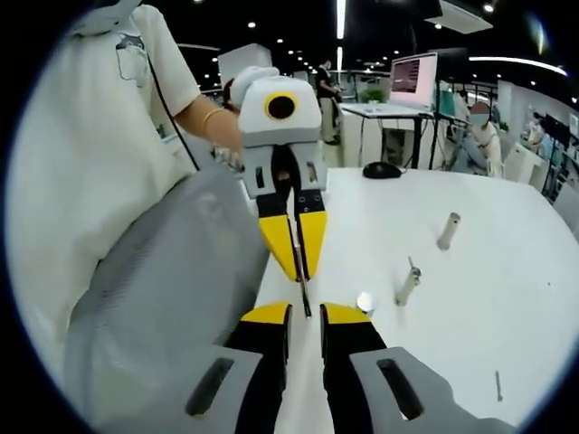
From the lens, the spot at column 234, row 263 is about 276 mm away.
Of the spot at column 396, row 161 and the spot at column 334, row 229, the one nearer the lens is the spot at column 334, row 229.
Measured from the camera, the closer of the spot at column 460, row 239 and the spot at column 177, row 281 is the spot at column 177, row 281.
